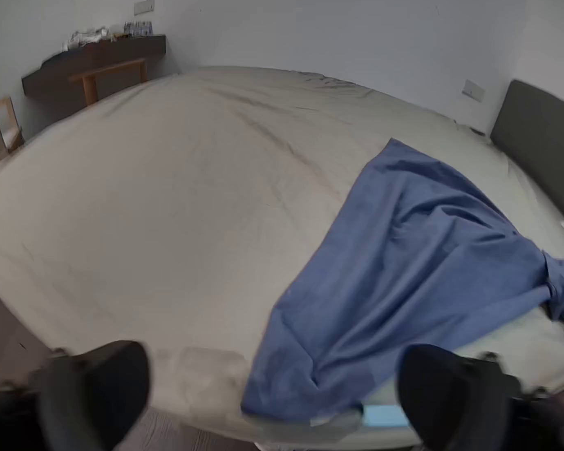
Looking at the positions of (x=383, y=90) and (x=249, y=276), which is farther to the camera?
(x=383, y=90)

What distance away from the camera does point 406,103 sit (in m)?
1.071

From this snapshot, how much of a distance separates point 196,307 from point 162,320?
2.9 cm

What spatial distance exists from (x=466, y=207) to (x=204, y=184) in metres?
0.405

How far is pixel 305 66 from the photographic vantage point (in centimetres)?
116.0

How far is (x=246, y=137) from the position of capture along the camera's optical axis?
39.1 cm

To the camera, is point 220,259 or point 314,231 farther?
point 314,231

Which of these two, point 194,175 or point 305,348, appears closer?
point 305,348

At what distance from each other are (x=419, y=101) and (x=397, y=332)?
1.518 m

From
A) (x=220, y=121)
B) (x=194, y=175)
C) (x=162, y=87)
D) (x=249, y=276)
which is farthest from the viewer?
(x=162, y=87)

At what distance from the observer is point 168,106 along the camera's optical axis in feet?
1.674

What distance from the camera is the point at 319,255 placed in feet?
0.720

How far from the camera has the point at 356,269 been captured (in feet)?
0.688

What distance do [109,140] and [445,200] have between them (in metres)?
0.615

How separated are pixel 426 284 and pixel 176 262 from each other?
240mm

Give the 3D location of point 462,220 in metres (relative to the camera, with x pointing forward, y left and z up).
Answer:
(0.278, -0.266, 0.008)

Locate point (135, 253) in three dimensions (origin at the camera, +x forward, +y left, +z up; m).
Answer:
(0.193, 0.141, -0.027)

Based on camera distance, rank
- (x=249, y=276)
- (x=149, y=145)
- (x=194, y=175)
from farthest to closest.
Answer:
(x=149, y=145) > (x=194, y=175) > (x=249, y=276)

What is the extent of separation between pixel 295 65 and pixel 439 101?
3.039 feet

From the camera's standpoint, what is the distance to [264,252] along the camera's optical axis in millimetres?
215

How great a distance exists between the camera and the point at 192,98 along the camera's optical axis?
571mm

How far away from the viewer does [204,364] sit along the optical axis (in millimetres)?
138

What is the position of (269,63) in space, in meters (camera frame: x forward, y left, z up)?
(1.172, 0.069, 0.970)
